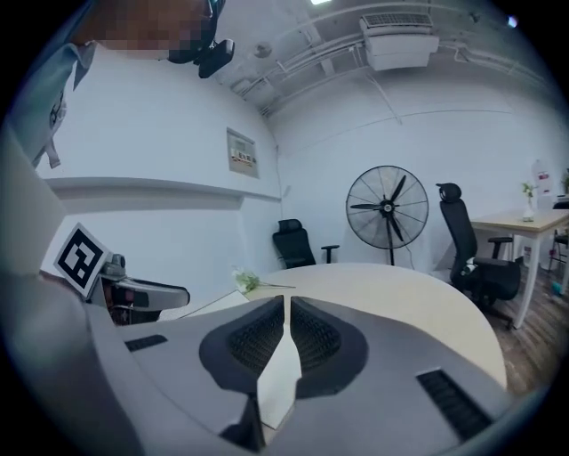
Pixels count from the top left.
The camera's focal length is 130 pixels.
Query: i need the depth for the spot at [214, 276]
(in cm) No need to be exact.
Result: 107
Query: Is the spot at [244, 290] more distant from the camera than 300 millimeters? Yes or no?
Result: Yes
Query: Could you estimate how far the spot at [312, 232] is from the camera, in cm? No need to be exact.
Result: 183
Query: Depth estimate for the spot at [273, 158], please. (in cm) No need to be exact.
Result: 190
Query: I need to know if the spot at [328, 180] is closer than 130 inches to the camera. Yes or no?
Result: Yes
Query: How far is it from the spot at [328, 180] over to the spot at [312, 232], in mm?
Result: 728
